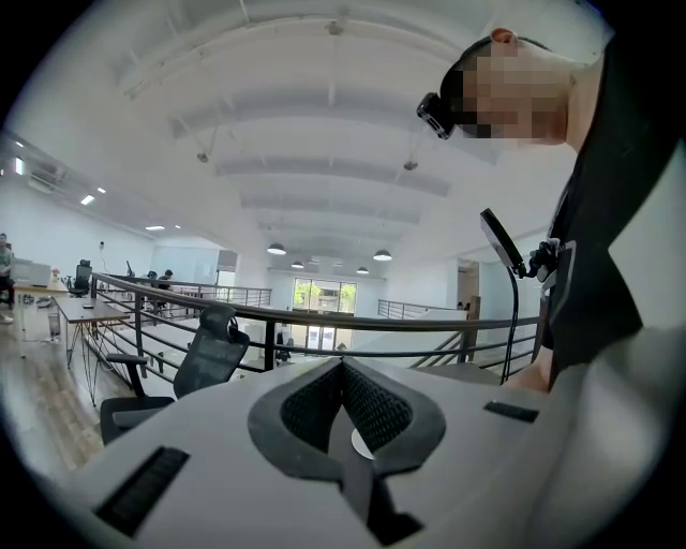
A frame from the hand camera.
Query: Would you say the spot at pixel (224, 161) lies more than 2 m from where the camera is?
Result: Yes.
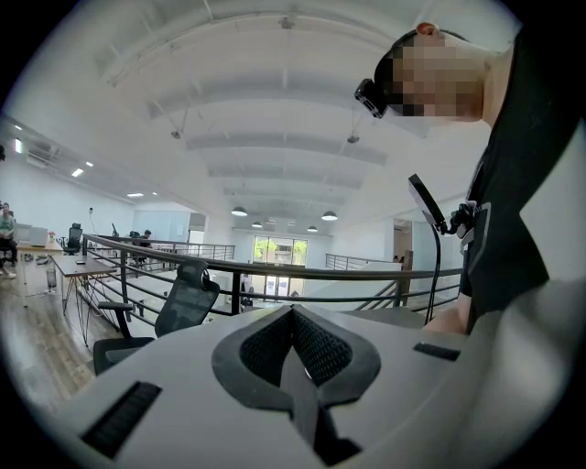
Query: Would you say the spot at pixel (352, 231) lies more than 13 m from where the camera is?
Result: No.
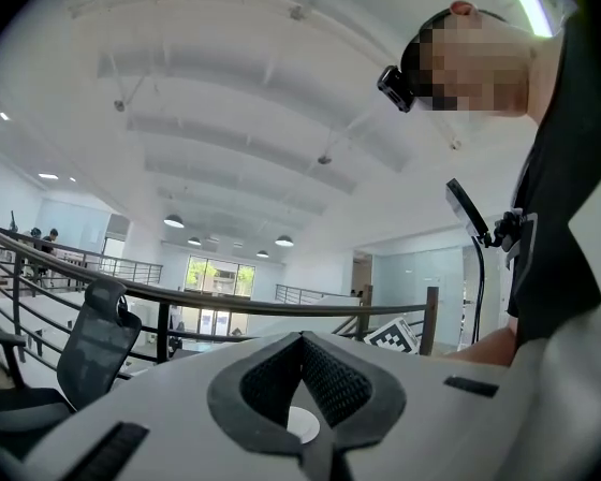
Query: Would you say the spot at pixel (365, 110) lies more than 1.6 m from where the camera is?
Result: Yes.
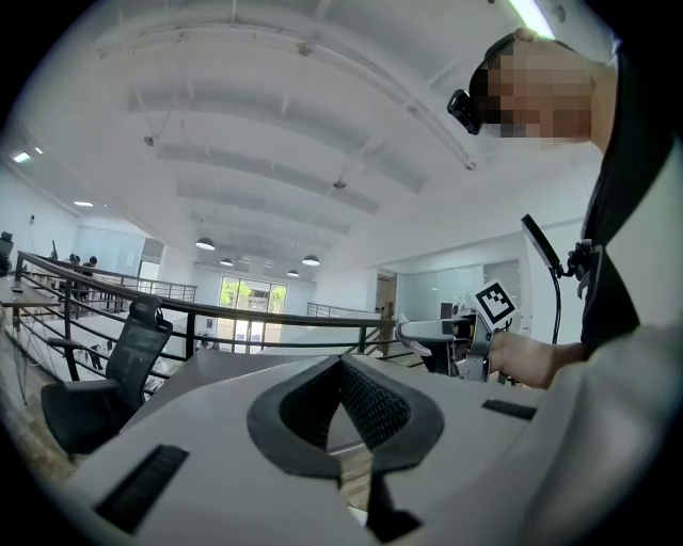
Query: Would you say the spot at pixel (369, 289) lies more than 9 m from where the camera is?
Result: No.
